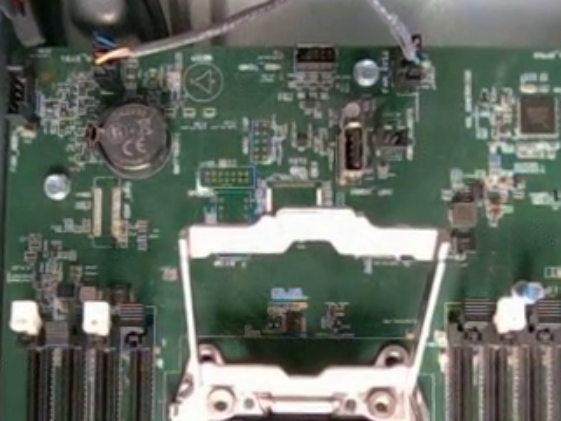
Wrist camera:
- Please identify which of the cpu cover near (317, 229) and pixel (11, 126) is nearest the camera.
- The cpu cover near (317, 229) is the nearer one.
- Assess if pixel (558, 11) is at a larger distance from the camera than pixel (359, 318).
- yes
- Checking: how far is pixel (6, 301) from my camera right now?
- About 20.5cm from the camera.
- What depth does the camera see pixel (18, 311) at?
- The camera is 18.7cm from pixel (18, 311).
